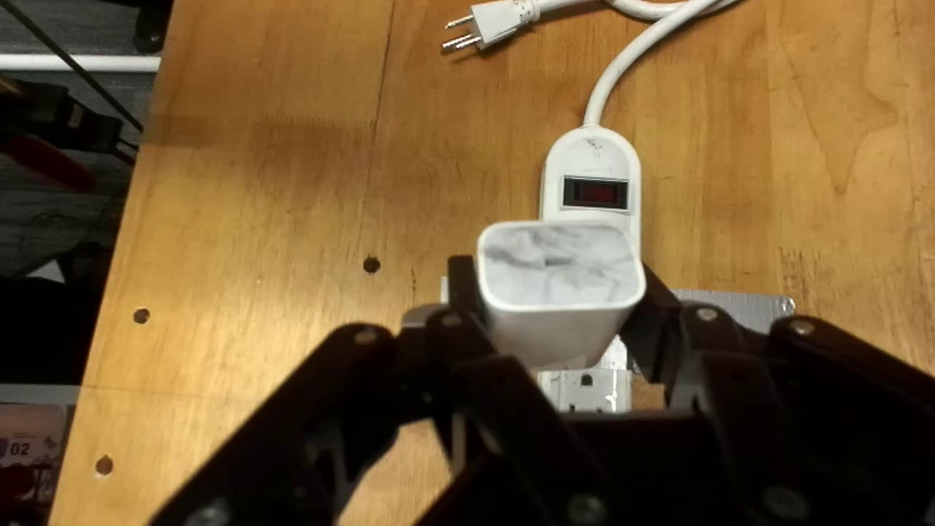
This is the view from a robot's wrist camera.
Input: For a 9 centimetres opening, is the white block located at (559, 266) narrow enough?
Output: Yes
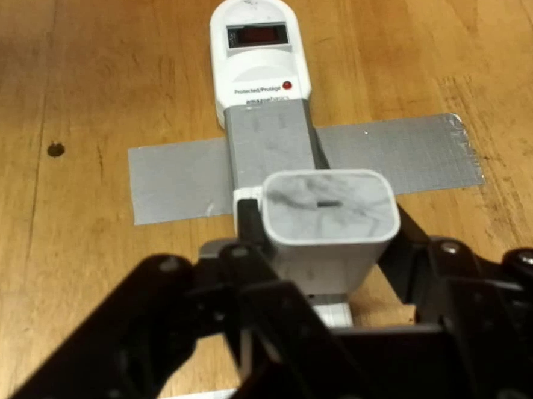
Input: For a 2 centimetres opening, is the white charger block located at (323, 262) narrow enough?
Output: No
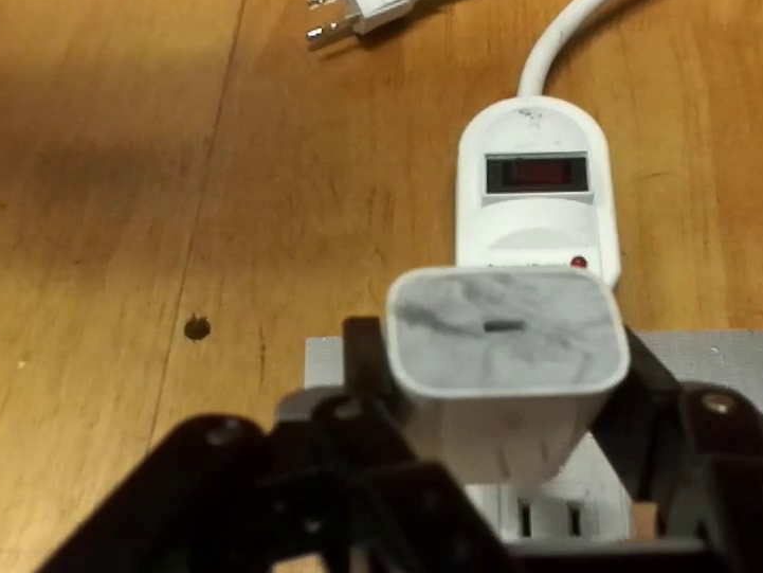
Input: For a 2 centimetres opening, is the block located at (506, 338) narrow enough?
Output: No
